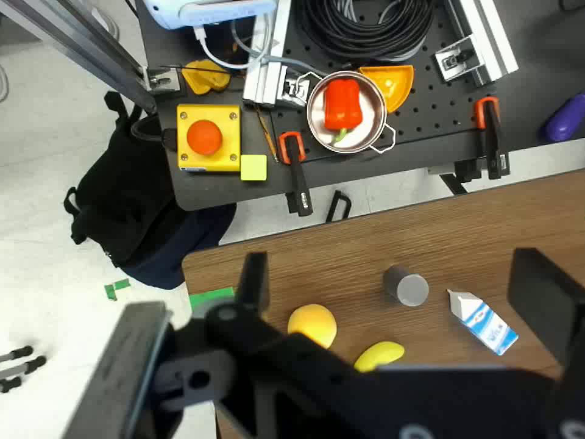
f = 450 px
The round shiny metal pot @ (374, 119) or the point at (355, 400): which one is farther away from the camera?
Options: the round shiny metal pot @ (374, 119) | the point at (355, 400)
the round shiny metal pot @ (374, 119)
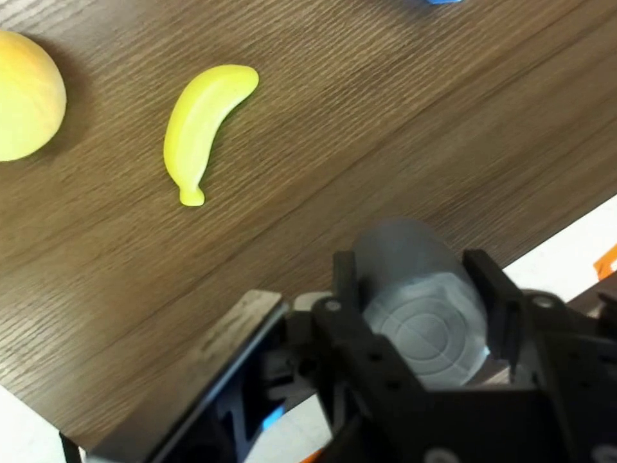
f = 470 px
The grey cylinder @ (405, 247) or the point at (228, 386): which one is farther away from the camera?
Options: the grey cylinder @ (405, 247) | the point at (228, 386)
the grey cylinder @ (405, 247)
